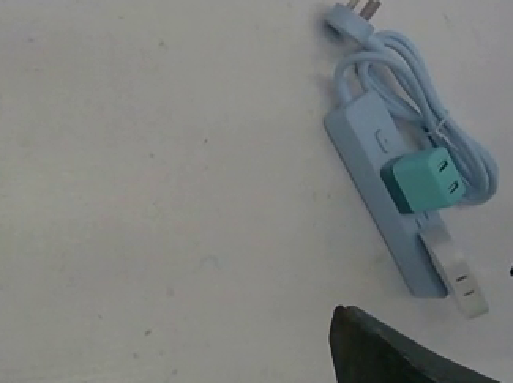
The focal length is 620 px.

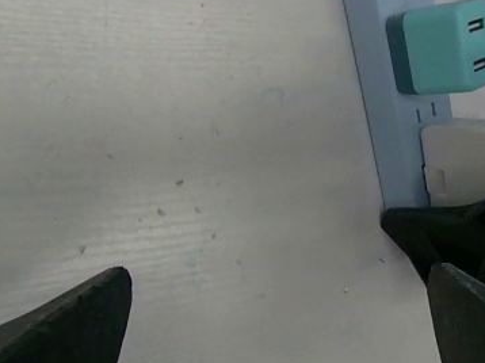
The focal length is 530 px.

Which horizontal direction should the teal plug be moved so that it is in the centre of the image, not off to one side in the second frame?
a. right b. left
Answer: b. left
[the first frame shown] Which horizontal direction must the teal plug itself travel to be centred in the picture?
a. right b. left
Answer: b. left
